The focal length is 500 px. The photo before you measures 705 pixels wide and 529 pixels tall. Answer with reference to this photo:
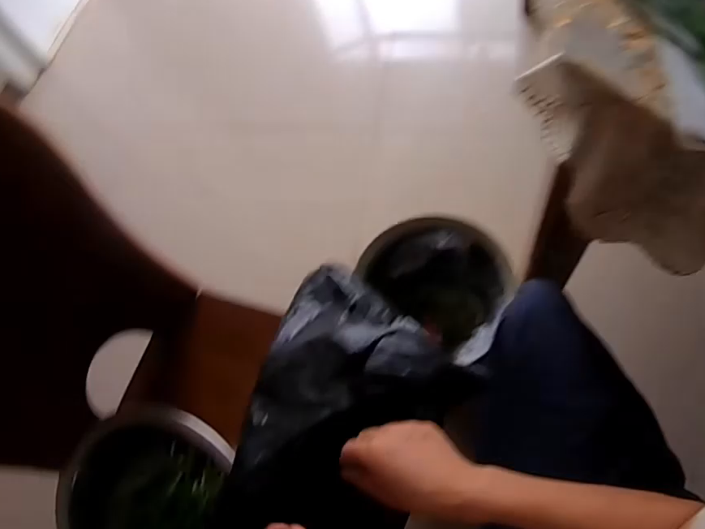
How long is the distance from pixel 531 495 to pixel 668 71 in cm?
34.8

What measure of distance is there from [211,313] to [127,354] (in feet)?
0.58

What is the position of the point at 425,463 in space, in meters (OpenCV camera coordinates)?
(0.051, 0.149, 0.350)

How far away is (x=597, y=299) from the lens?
1106mm

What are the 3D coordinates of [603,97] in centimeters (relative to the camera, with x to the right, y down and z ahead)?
(20.3, -13.3, 35.2)

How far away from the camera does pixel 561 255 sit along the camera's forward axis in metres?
0.67

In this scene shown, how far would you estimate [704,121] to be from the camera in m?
0.30

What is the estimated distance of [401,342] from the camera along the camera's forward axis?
45.6 centimetres

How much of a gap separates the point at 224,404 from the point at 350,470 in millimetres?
210

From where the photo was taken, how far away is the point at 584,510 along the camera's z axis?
0.983 feet

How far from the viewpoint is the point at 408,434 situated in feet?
1.24

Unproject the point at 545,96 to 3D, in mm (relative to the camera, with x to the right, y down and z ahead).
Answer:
(164, -142, 387)

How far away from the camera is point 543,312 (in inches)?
21.72

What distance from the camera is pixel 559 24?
368 millimetres

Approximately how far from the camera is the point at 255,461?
431 millimetres
